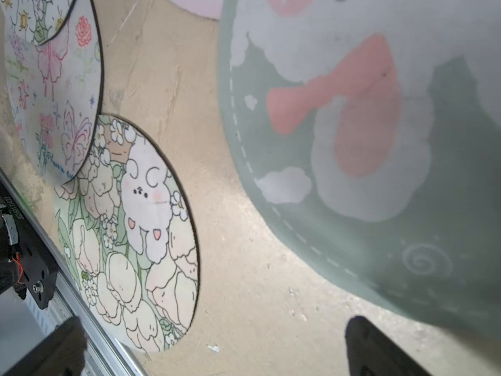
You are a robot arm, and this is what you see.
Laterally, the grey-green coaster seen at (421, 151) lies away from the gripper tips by 7.3 cm right.
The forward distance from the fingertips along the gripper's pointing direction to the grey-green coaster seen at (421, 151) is 3.0 cm.
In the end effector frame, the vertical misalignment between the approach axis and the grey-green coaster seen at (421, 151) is 5.3 cm up.
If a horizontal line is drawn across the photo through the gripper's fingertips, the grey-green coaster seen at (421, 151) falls above it.
